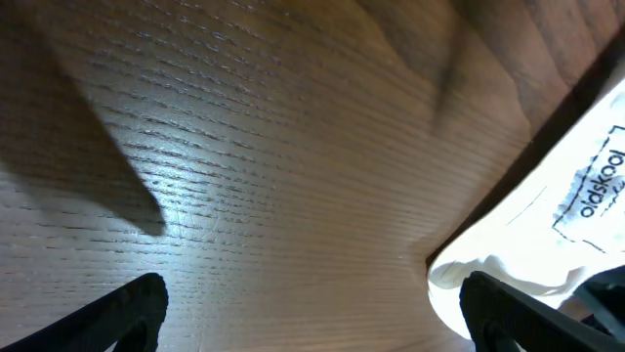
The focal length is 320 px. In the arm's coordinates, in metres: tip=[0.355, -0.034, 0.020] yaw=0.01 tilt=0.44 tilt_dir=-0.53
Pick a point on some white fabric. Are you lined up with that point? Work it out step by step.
White fabric: pixel (537, 218)
Going straight down, the gripper lands at: (281, 217)
Offset right in the image ≈ 0.139 m
Offset up in the image ≈ -0.038 m
Image right, in the arm's axes = (cos(yaw), sin(yaw)) = (cos(0.01), sin(0.01)) = (1.000, 0.010)
Image up, in the arm's axes = (-sin(yaw), cos(yaw)) = (-0.010, 1.000)
Move = offset right × image right + offset up × image up = 0.139 × (1.000, 0.010) + (-0.038) × (-0.010, 1.000) = (0.139, -0.037) m
Target = tip + move = (0.355, -0.034) + (0.139, -0.037) = (0.494, -0.071) m
Distance to move = √(0.139² + (-0.037)²) = 0.144 m
Lined up (within 0.02 m)? 0.144 ≥ 0.02, so no
